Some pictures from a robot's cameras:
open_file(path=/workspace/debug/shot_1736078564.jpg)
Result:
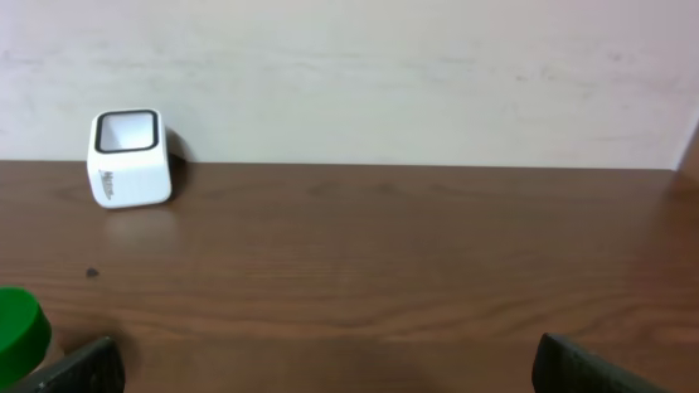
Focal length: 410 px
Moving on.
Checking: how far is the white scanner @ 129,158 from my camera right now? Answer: ~467 mm
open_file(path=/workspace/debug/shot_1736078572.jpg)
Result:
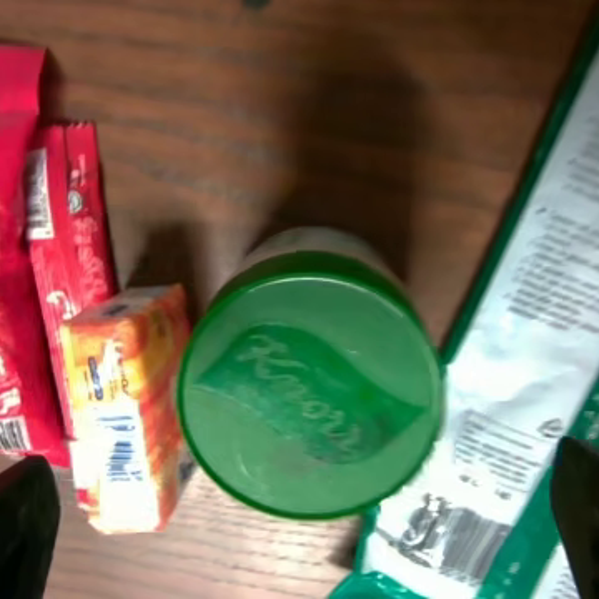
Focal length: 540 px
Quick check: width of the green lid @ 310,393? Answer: ~65 mm
